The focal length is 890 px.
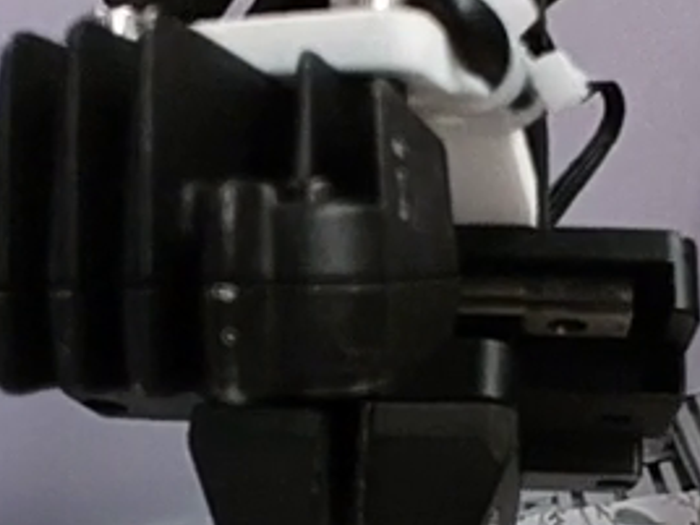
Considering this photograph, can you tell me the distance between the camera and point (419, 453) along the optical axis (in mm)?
117

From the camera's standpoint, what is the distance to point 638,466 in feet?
0.513

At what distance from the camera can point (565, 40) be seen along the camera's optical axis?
0.475 metres

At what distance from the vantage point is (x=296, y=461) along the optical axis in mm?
122

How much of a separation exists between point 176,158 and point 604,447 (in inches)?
4.74

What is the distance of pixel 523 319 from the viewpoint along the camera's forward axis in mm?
131

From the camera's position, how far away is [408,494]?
0.384 feet

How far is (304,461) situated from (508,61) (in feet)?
0.215

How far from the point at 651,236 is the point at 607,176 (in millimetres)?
414

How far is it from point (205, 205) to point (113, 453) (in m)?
0.600

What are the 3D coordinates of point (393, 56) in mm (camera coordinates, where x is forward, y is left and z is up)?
(70, -3, 17)

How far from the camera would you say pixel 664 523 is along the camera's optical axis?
20.86 inches

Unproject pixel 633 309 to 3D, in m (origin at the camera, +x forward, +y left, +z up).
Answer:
(0.130, -0.043, -0.006)

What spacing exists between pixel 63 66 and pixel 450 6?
3.5 cm

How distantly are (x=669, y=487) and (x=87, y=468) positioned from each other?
419mm

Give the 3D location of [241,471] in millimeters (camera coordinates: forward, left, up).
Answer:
(125, 16, -30)

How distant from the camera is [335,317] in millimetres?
55

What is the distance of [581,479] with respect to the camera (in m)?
0.158
